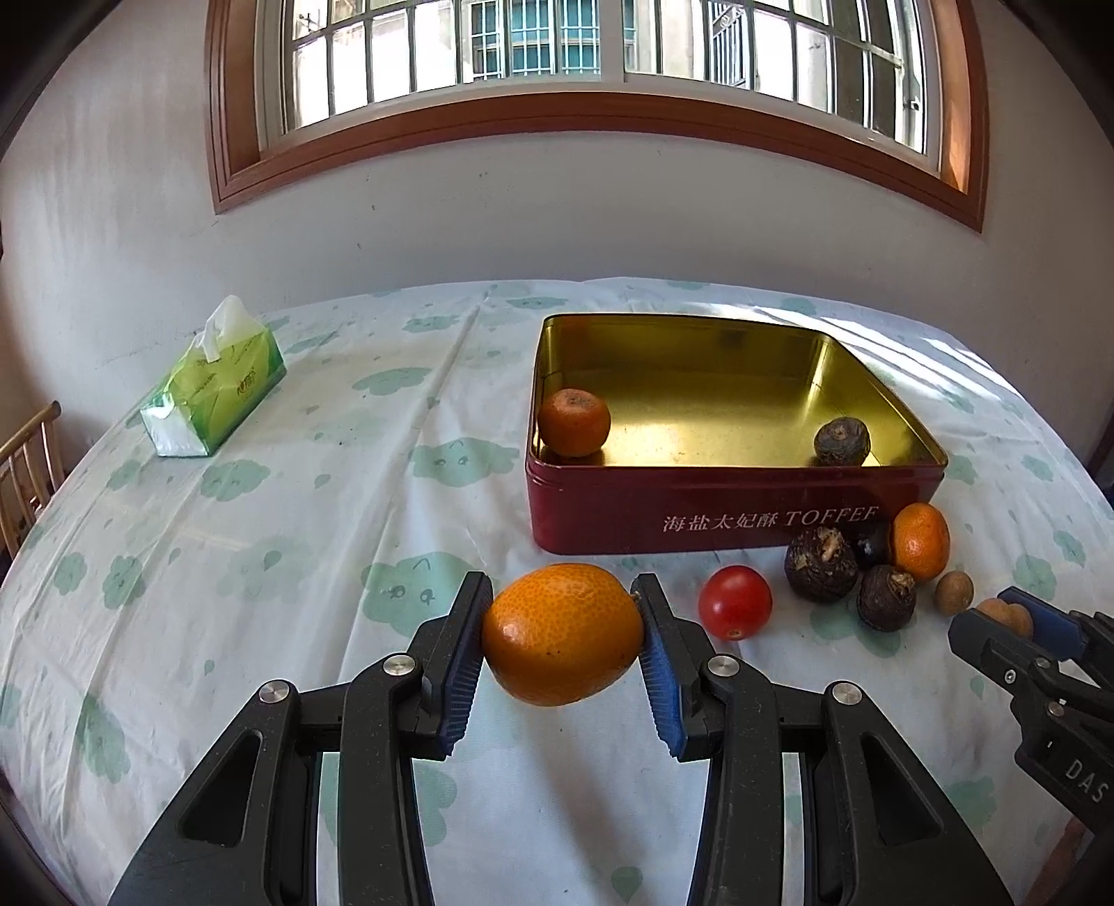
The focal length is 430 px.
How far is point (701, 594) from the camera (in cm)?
16.1
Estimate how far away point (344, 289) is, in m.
0.656
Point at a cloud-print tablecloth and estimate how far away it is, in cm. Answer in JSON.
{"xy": [244, 557], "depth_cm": 19.1}
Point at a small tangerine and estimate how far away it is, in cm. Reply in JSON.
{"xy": [574, 421], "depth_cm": 23.5}
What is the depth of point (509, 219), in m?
0.582
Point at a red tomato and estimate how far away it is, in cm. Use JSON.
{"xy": [734, 601], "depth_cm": 14.9}
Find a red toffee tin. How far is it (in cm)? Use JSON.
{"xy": [732, 520], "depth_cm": 18.2}
